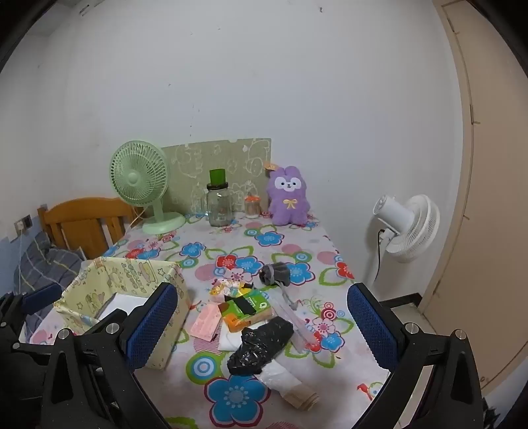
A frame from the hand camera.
Relative to the camera, the green packet @ (x=246, y=310) sits at a depth of 283 millimeters.
To fit around the grey roll, the fingers should spread 61 millimeters.
Checking the grey roll against the pink packet @ (x=206, y=320), the one with less depth is the pink packet.
The black bag appears at a camera distance of 224 millimeters.
